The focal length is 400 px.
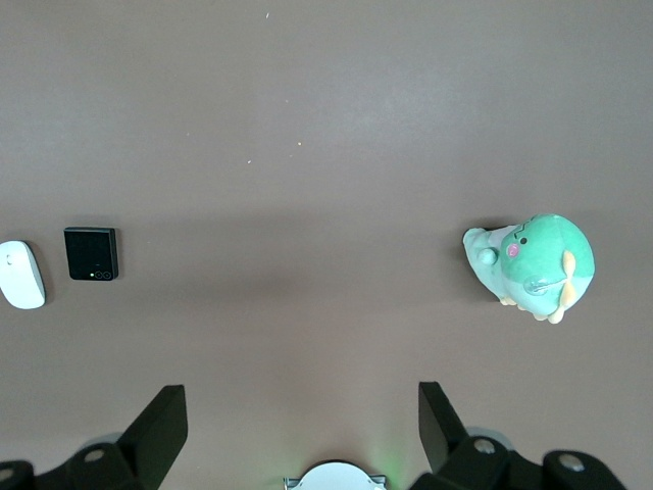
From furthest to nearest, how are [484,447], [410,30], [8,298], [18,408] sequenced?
[18,408], [8,298], [410,30], [484,447]

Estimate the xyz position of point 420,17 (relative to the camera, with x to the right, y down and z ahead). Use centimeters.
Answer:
(12.8, -31.9, 54.6)

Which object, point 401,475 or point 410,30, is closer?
point 410,30

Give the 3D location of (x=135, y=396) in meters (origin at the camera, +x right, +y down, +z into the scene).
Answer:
(-0.339, 0.262, 0.685)

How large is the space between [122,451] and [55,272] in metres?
0.649

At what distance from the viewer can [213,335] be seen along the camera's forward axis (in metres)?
0.657

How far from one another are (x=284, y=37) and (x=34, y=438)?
809mm

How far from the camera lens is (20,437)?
27.81 inches

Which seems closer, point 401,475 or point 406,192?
point 406,192

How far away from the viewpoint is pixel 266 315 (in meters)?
0.649

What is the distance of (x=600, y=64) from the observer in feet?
1.832

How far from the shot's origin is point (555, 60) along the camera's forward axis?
0.557m

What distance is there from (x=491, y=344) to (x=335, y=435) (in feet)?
1.035

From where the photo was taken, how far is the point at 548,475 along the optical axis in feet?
0.309

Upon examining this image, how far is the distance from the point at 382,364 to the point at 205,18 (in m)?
0.594

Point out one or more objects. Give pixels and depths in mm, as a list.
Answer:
- phone (91, 254): 610 mm
- mouse (21, 274): 612 mm

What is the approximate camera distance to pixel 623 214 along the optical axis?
1.994 ft

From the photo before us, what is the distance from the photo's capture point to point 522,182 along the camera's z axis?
0.597 m
